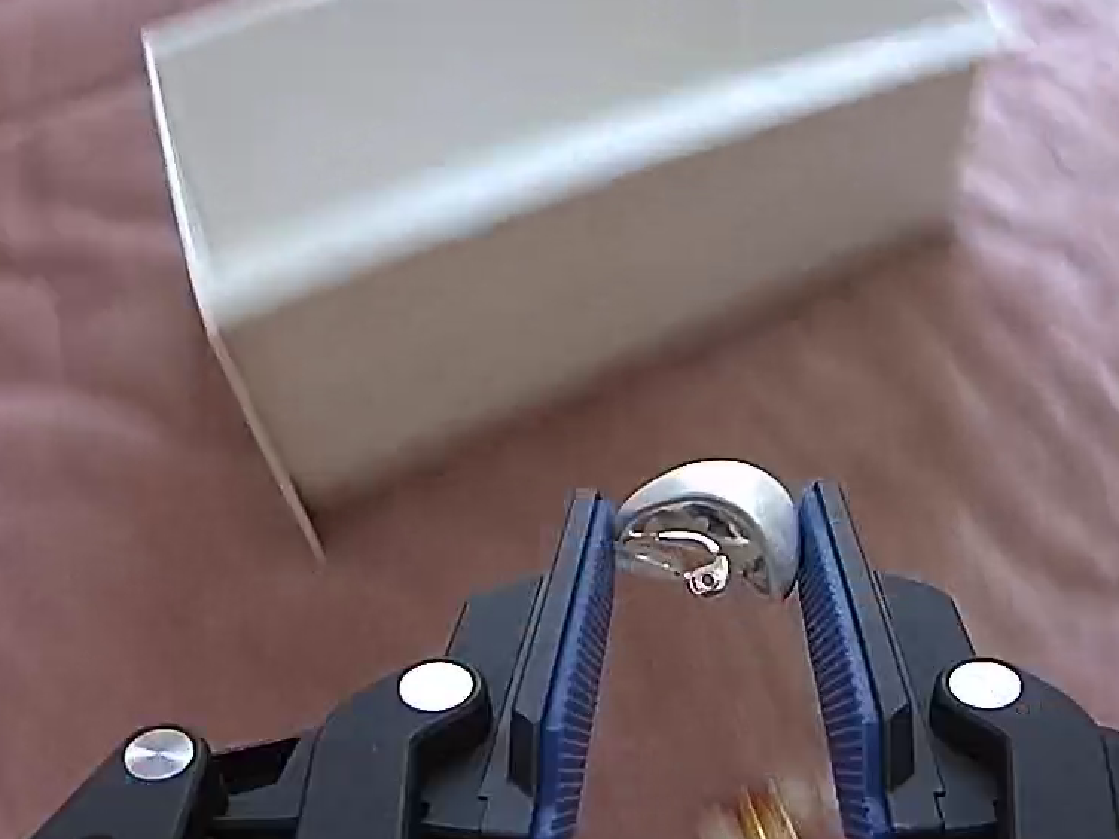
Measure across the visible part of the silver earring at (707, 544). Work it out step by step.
Actual size ≈ 1.9 cm
Opposite edges: (707, 461), (707, 597)
Apparent size = 597 - 461 = 136 px
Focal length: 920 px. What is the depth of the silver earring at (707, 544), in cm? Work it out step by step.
Distance = focal length * actual size / apparent size = 920 * 1.9 / 136 = 12.9 cm
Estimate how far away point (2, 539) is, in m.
0.24
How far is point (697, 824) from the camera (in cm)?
20.0
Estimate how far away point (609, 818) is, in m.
0.20
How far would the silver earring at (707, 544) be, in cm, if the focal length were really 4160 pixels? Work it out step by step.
Distance = focal length * actual size / apparent size = 4160 * 1.9 / 136 = 58.1 cm
